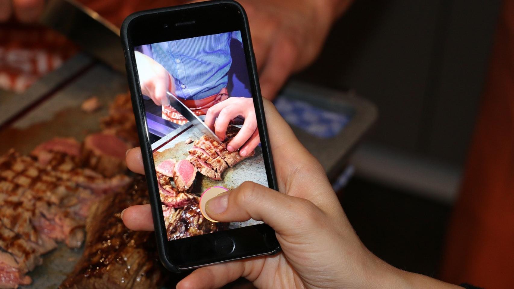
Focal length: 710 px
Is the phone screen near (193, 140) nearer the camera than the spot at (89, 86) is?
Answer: Yes.
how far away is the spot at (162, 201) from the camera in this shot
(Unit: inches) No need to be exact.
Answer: 15 in.
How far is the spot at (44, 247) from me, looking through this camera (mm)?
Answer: 448 mm.
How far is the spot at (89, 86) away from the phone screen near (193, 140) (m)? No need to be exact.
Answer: 0.21 m.
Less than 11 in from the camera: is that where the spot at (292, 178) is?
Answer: No.
